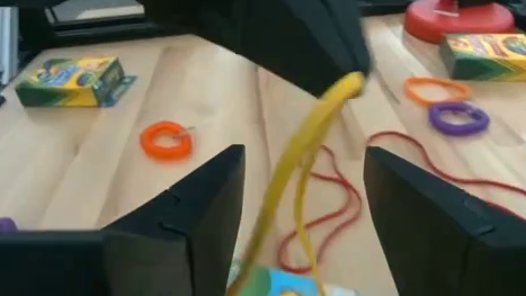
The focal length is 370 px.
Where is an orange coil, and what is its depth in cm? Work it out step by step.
Position in the image: (166, 127)
Endpoints: (140, 140), (190, 140)
Size in the image = 190 - 140 = 50 px
Actual size ≈ 5.1 cm
Distance = focal length · actual size / size in the image = 370 · 5.1 / 50 = 37.7 cm
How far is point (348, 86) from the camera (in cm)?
7.8
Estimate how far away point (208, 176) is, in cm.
8.1
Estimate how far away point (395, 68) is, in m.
0.454
